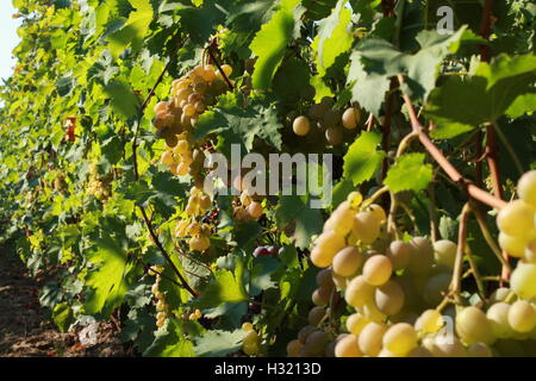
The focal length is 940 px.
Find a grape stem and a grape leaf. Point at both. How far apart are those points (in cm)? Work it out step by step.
Grape stem: at (446, 162), depth ~ 55.3 cm
Grape leaf: at (397, 63), depth ~ 59.1 cm
Gap in the image plane ~ 6.8 cm
Depth gap = 59.1 - 55.3 = 3.8 cm
Distance = sqrt(gap in the image plane**2 + depth gap**2) = sqrt(6.8**2 + 3.8**2) = 7.8 cm
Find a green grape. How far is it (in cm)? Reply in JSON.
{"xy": [444, 347], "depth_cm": 50.3}
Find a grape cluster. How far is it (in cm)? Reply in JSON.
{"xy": [187, 118], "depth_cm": 98.1}
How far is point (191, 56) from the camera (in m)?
1.082
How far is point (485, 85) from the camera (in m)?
0.565
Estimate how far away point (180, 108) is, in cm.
100.8
